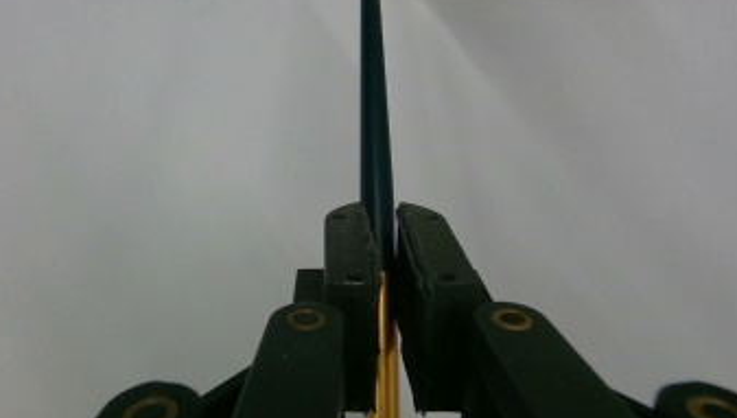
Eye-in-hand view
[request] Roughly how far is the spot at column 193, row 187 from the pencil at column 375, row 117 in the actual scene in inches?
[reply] approx. 3.5 inches
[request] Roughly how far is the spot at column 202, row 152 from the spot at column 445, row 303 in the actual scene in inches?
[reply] approx. 5.0 inches
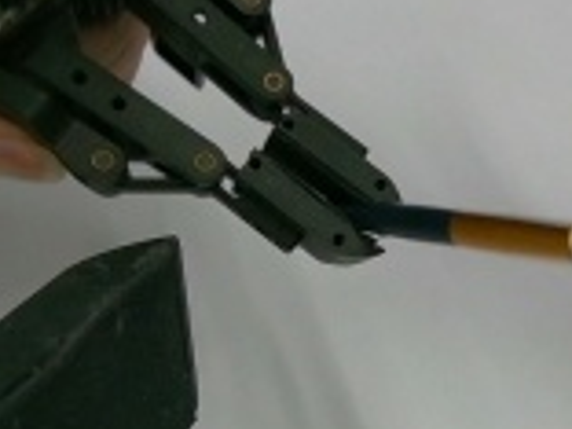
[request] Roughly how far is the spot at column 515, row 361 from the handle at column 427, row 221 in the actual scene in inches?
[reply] approx. 4.6 inches
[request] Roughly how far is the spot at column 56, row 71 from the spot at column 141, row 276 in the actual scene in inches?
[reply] approx. 4.7 inches
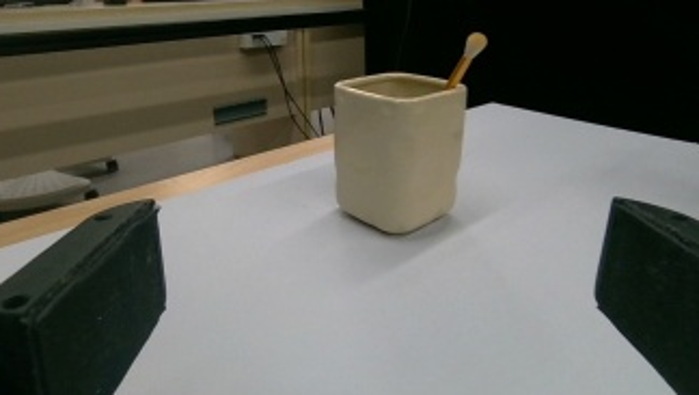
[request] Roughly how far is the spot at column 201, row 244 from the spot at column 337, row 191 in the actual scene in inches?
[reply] approx. 4.5 inches
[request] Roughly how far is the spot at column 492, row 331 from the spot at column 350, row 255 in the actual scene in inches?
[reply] approx. 4.4 inches
